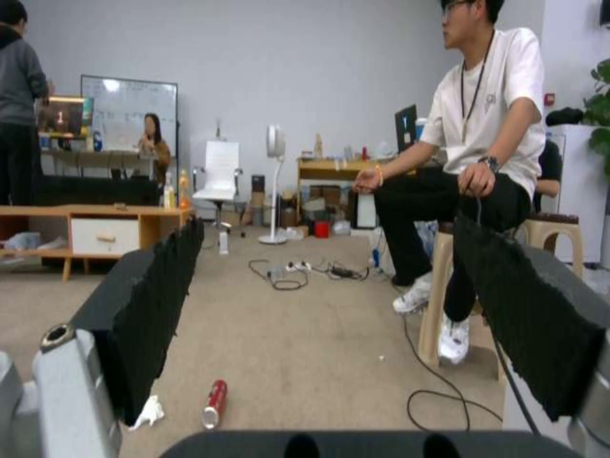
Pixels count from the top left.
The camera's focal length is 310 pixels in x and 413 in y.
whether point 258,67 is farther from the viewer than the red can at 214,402 yes
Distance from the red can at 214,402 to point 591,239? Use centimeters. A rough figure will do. 372
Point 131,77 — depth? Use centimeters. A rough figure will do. 482
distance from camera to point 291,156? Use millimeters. 5033
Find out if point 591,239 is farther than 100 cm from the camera yes
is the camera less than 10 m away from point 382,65 yes
